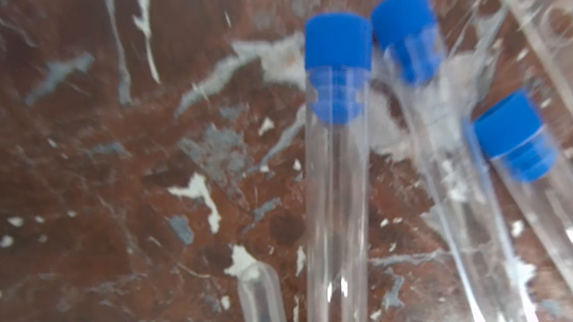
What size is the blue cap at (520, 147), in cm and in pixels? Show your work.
Actual size ~ 2.2 cm
Opposite edges: (494, 105), (539, 178)
Apparent size = sqrt((539 - 494)**2 + (178 - 105)**2) = 86 px
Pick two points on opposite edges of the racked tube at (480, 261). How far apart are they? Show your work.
Actual size ~ 1.7 cm
Opposite edges: (457, 269), (512, 251)
Apparent size = sqrt((512 - 457)**2 + (269 - 251)**2) = 58 px
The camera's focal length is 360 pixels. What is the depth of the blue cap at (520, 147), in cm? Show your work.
Depth = focal length * actual size / apparent size = 360 * 2.2 / 86 = 9.2 cm
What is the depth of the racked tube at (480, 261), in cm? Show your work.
Depth = focal length * actual size / apparent size = 360 * 1.7 / 58 = 10.6 cm
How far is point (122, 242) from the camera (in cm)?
10.4
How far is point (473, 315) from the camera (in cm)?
10.7
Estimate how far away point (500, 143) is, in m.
0.096
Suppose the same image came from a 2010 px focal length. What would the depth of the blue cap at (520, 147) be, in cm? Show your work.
Depth = focal length * actual size / apparent size = 2010 * 2.2 / 86 = 51.4 cm
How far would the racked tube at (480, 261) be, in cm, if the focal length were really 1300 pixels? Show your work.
Depth = focal length * actual size / apparent size = 1300 * 1.7 / 58 = 38.1 cm
